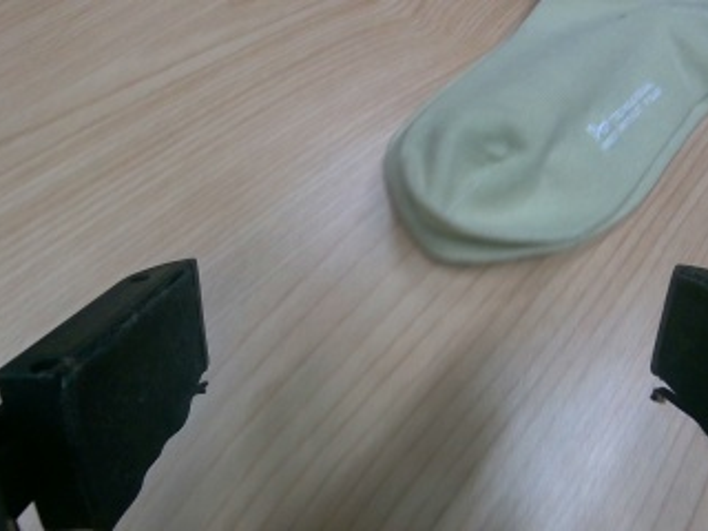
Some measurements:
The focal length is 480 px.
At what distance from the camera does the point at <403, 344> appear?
13.3 centimeters, roughly.
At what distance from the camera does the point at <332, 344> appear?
13.2 centimeters, roughly.
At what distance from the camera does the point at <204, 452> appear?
11.9 centimeters, roughly.
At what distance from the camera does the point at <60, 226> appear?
14.2 centimeters, roughly.
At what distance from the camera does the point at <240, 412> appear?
12.3 centimeters, roughly.
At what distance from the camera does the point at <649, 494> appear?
12.0 centimeters, roughly.
